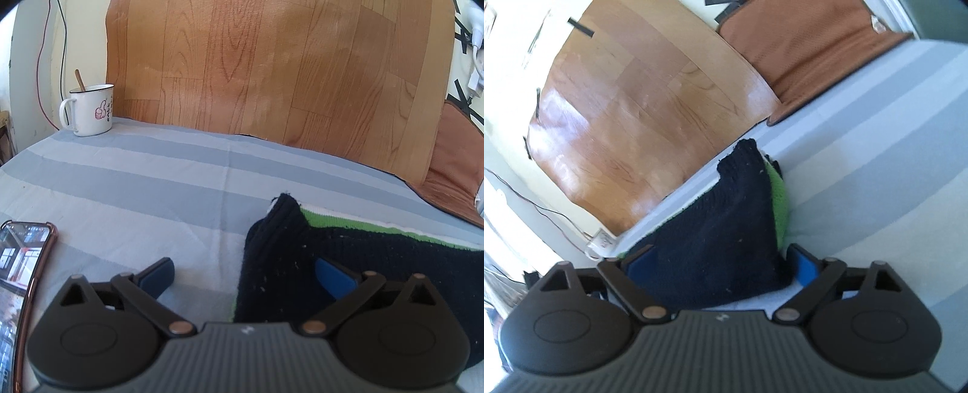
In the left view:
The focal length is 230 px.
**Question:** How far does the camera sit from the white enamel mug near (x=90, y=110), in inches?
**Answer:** It's roughly 11.2in from the lens.

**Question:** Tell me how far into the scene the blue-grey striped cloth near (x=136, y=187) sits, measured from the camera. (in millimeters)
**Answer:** Depth: 216mm.

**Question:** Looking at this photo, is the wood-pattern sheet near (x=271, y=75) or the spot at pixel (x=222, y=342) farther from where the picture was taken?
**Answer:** I'd go with the wood-pattern sheet near (x=271, y=75).

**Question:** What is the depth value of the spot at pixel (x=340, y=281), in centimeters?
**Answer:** Its depth is about 10.6cm.

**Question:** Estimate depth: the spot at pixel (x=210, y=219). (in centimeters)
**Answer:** Roughly 19.9cm.

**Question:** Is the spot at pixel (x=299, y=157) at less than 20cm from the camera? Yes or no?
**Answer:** no

